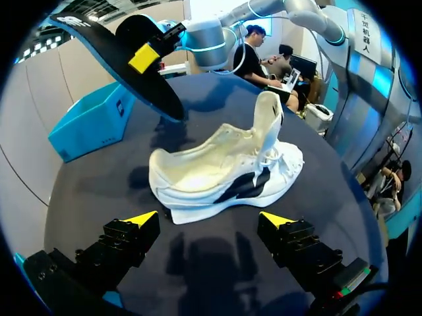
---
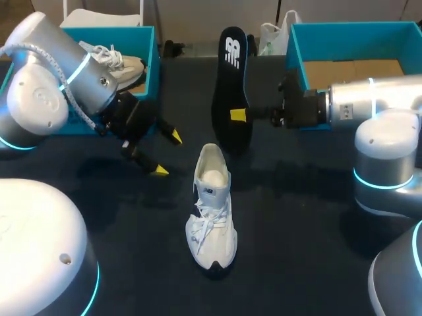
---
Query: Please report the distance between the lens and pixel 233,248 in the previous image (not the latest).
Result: 18.7 cm.
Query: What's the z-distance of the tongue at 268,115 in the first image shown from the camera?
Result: 17.1 cm.
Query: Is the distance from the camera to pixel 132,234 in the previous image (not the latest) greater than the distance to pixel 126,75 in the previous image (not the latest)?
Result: No.
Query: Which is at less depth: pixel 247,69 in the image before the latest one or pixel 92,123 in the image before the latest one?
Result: Pixel 92,123 in the image before the latest one.
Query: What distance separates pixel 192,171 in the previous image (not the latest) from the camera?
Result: 21.8 cm.
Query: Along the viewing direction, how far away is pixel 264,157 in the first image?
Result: 17.5 cm.
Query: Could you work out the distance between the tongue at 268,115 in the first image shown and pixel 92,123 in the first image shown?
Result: 44.3 cm.
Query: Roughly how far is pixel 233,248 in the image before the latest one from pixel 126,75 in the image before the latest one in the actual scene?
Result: 25.9 cm.
